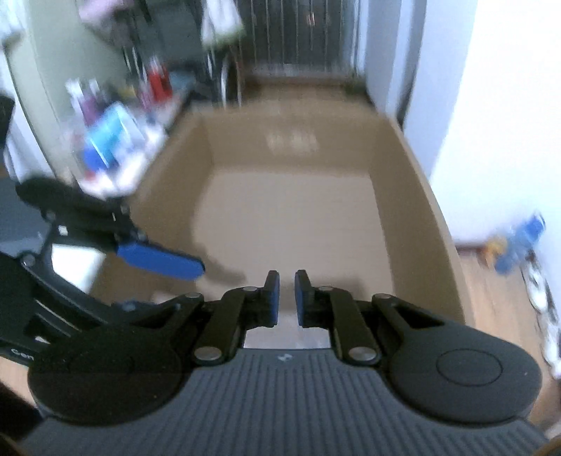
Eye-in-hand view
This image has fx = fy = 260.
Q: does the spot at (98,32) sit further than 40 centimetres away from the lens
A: yes
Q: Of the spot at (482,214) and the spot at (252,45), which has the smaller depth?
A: the spot at (482,214)
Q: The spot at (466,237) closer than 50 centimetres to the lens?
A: no
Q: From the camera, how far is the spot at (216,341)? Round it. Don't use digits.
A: six centimetres
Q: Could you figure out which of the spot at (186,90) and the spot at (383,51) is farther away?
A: the spot at (383,51)
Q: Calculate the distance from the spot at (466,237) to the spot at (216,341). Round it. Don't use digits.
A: one hundred twelve centimetres
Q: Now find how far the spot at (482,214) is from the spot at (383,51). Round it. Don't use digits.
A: one hundred thirty-one centimetres
